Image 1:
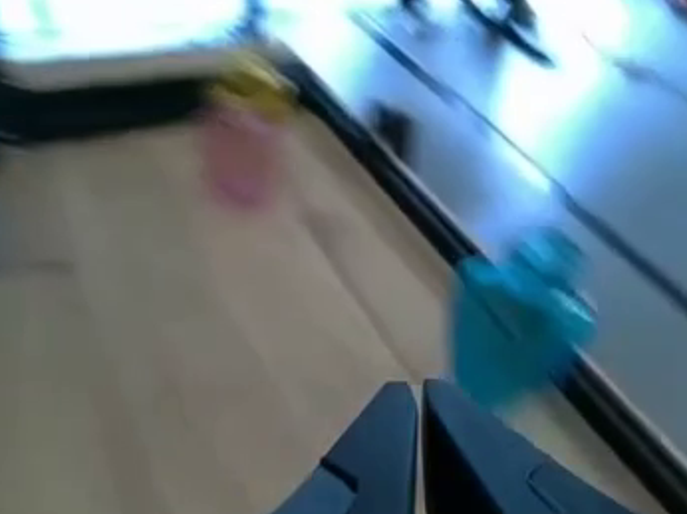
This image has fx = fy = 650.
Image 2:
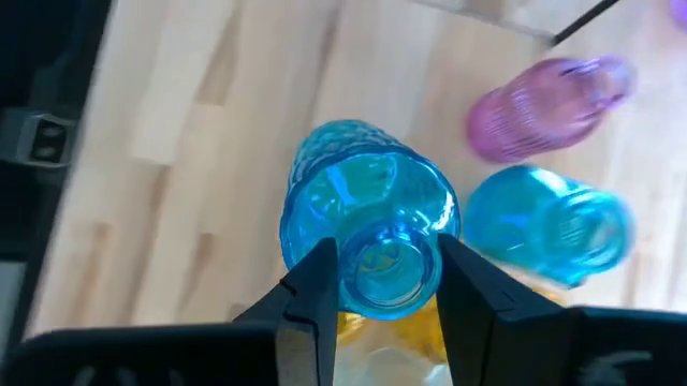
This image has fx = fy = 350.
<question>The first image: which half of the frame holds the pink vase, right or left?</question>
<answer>left</answer>
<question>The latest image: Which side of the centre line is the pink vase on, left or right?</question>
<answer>right</answer>
